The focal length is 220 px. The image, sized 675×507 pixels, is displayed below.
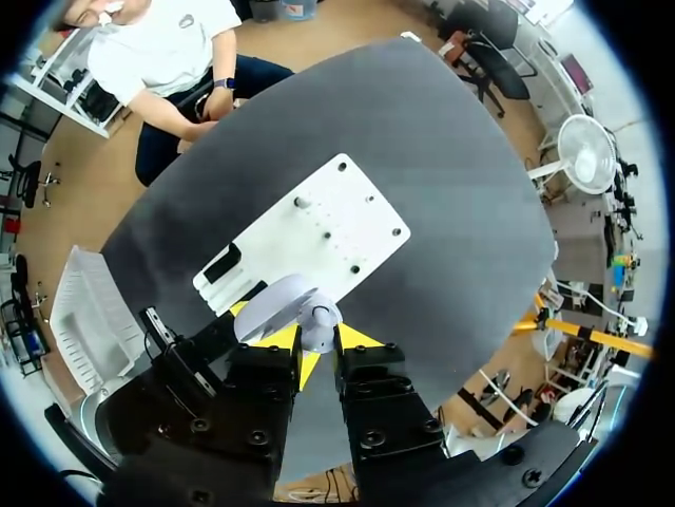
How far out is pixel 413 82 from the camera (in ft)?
1.076

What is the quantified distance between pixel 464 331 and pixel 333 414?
0.276m

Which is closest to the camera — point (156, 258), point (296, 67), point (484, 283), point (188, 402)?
point (188, 402)

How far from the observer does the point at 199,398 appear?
0.352ft

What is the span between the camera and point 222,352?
117 mm

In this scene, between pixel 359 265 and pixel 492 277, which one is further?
pixel 492 277

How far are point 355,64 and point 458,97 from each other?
0.750ft

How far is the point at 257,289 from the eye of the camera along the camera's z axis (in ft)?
0.896

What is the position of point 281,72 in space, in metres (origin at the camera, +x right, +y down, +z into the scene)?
(-0.151, -0.595, 0.582)

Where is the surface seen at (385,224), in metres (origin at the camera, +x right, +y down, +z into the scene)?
(0.086, -0.031, 0.310)

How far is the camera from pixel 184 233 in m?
0.298

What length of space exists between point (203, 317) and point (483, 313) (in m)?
0.490

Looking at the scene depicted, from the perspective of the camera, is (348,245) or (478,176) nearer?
(348,245)

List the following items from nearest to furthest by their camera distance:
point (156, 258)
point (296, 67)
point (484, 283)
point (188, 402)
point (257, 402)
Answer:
1. point (257, 402)
2. point (188, 402)
3. point (156, 258)
4. point (484, 283)
5. point (296, 67)

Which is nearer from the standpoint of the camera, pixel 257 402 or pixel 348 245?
pixel 257 402

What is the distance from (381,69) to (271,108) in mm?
230

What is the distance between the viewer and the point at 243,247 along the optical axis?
0.973 ft

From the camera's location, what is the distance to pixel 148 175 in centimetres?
55.0

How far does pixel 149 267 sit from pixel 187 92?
0.680 meters

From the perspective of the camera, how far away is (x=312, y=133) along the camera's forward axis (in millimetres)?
313

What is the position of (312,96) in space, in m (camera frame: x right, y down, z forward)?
(-0.021, -0.251, 0.314)

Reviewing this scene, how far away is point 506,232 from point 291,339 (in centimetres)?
45.3

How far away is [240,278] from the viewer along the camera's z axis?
0.295 meters
